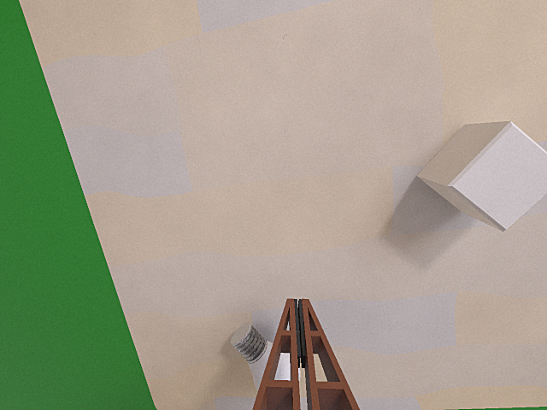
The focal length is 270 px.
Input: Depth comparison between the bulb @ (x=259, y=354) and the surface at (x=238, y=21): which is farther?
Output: bulb @ (x=259, y=354)
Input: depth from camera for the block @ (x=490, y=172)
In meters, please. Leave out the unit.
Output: 0.114
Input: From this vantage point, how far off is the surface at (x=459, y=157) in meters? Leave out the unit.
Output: 0.124
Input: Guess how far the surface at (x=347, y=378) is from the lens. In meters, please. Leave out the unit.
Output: 0.188
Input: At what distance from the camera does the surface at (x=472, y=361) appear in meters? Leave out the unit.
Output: 0.176
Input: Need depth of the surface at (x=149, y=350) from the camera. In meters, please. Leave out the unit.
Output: 0.199
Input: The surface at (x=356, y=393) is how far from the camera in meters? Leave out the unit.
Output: 0.191
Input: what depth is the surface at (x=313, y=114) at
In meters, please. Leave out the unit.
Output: 0.147
